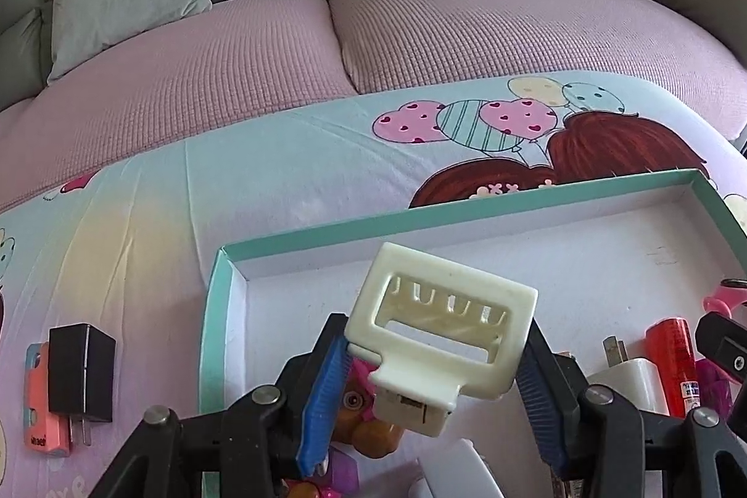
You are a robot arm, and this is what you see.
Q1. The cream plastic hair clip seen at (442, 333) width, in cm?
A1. ~4.9 cm.

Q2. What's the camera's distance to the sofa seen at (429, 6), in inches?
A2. ~18.1 in.

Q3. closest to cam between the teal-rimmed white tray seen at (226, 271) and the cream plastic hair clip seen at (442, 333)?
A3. The cream plastic hair clip.

